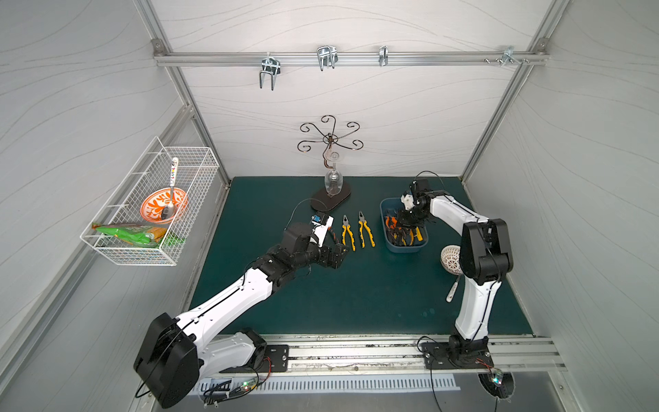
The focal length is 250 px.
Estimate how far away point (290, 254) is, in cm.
60.2
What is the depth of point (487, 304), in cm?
59.5
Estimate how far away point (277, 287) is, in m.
0.582
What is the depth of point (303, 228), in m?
0.632
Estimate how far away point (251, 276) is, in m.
0.546
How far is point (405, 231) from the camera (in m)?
1.000
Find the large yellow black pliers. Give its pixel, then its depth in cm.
(362, 222), 106.2 cm
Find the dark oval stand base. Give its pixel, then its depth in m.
(320, 201), 1.126 m
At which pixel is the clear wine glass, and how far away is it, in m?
(333, 181), 0.994 m
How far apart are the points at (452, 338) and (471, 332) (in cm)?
6.4
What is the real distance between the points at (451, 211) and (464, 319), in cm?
28.0
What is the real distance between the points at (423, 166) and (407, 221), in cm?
43.6
